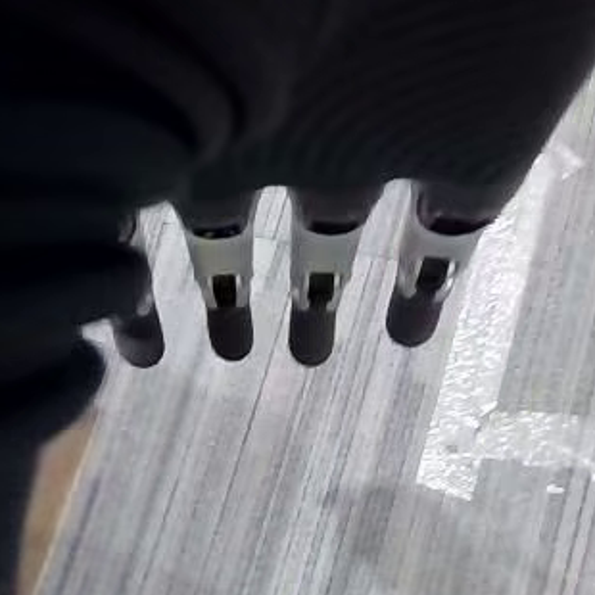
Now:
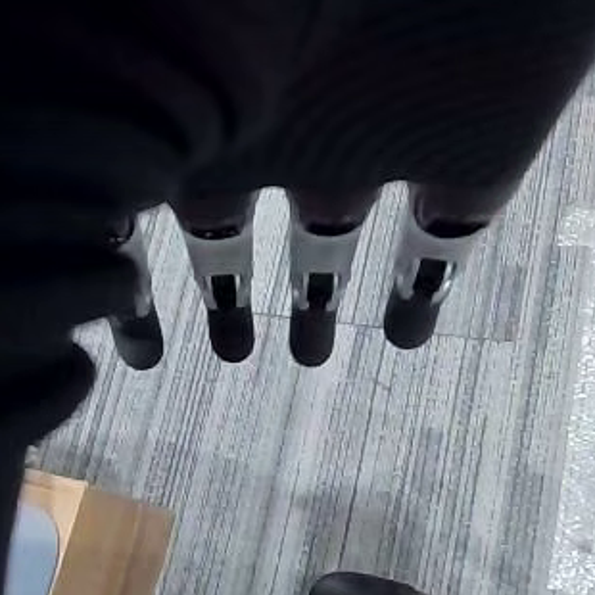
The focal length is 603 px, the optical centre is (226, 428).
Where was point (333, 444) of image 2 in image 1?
hidden
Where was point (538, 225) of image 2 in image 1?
hidden
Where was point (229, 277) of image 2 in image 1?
on the gripper
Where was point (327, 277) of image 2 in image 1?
on the gripper
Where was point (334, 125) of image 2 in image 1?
on the gripper
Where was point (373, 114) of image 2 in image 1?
on the gripper
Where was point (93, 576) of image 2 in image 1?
hidden
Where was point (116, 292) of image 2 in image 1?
on the gripper
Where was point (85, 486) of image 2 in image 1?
out of view
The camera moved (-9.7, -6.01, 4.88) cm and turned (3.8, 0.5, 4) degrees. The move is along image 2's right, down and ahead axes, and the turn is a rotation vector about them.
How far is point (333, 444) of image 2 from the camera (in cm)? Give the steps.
Match in image 1: hidden, so can't triangulate
Depth by eye ≈ 60.5 cm
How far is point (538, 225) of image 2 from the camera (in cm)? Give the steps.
Match in image 1: hidden, so can't triangulate
Depth by eye ≈ 58.0 cm
